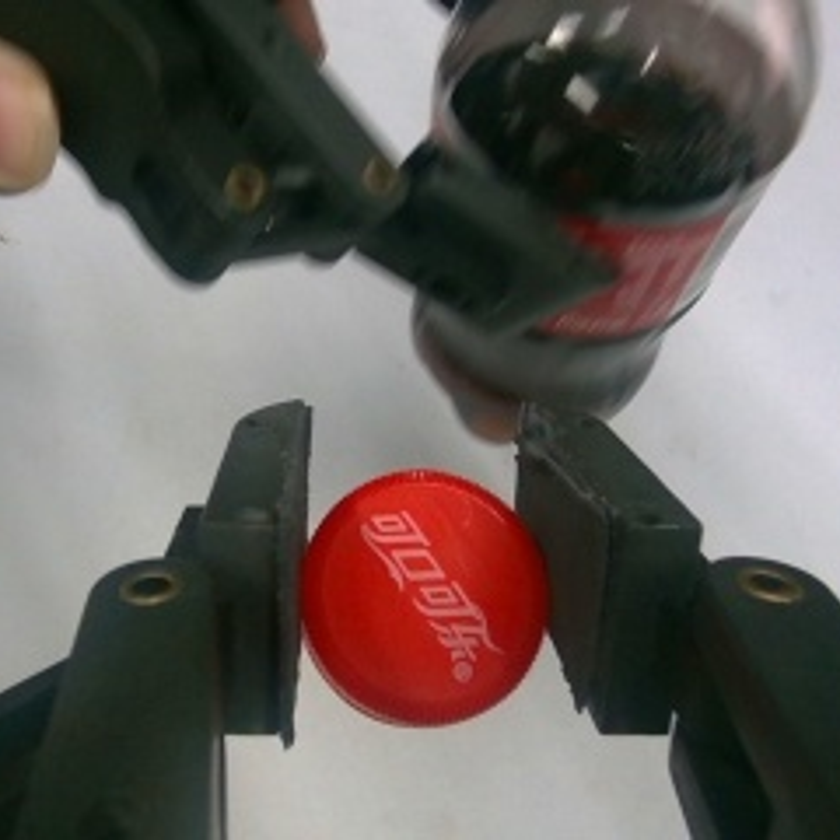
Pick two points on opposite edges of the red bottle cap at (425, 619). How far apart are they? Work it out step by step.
True size: about 2.9 cm
Endpoints: (425, 470), (425, 722)
Size in the image = 722 - 470 = 252 px
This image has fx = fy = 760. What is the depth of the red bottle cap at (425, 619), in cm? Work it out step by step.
Distance = focal length * true size / size in the image = 760 * 2.9 / 252 = 8.7 cm
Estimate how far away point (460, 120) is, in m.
0.12
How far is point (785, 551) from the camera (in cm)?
26.8
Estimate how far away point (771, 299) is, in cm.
30.6
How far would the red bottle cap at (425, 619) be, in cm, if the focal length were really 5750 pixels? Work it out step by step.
Distance = focal length * true size / size in the image = 5750 * 2.9 / 252 = 66.2 cm
